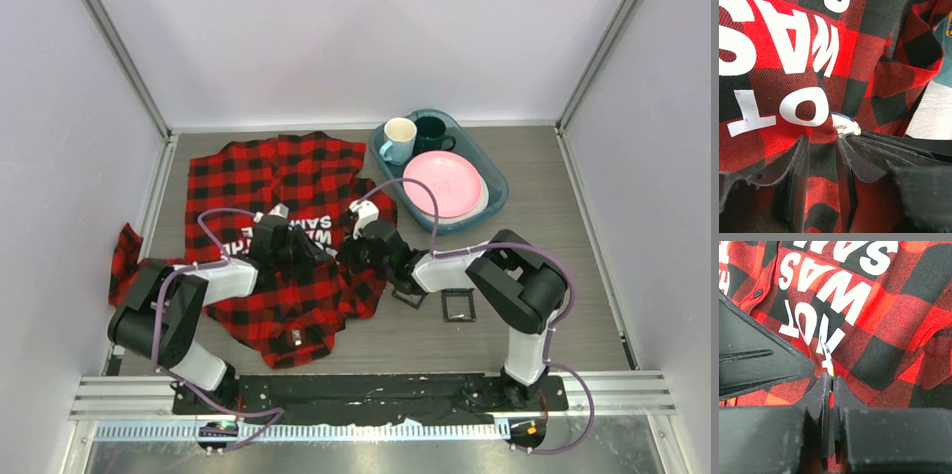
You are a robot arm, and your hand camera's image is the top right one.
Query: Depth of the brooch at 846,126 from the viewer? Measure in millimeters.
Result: 154
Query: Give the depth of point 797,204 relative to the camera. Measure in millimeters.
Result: 82
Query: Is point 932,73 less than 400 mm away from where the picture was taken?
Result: yep
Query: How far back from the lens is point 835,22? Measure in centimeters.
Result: 14.0
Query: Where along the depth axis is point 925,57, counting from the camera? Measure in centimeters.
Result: 19.6
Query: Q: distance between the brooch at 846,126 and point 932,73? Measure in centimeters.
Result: 9.7
